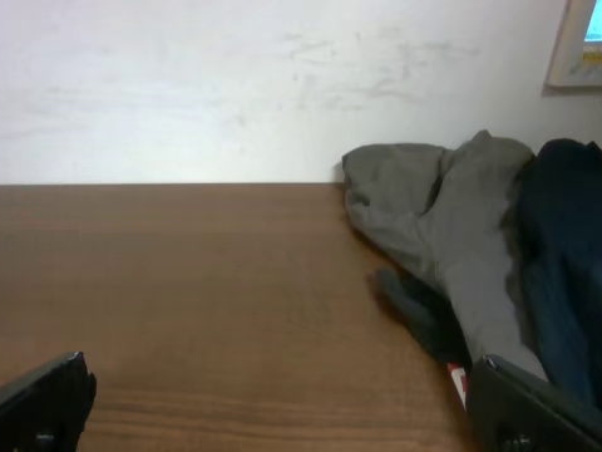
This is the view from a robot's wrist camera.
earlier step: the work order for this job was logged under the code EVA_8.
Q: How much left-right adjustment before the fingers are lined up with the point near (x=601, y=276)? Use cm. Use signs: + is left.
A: -22.4
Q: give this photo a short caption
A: crumpled fabrics on a table by a white wall
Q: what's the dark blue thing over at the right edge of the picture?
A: it's a piece of dark blue fabric, maybe a garment.
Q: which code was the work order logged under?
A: the work order was logged under EVA_8.
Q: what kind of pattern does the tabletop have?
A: it has a brown wood grain pattern.
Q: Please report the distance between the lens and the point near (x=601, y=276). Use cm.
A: 28.1
